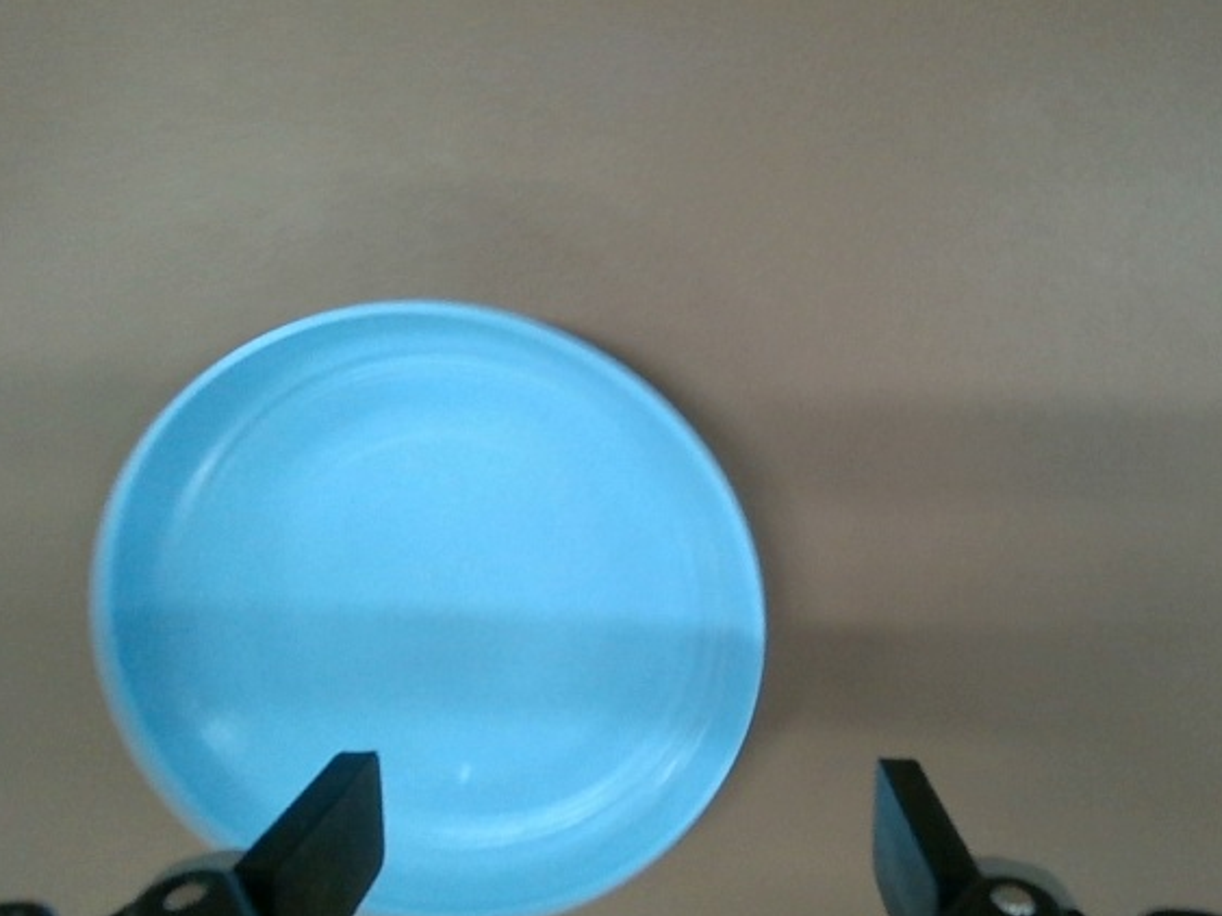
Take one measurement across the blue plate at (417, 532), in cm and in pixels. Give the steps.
Real span ≈ 20.2 cm
Edge pixels: (130, 455), (732, 761)
Span in the image = √((732 - 130)² + (761 - 455)²) = 675 px
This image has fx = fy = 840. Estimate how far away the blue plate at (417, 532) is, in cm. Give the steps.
Distance = focal length · real span / span in the image = 840 · 20.2 / 675 = 25.1 cm
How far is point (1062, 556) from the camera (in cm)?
26.8
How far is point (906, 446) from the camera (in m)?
0.262
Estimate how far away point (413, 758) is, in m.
0.278
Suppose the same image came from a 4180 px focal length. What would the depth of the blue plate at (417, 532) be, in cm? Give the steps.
Distance = focal length · real span / span in the image = 4180 · 20.2 / 675 = 125.1 cm
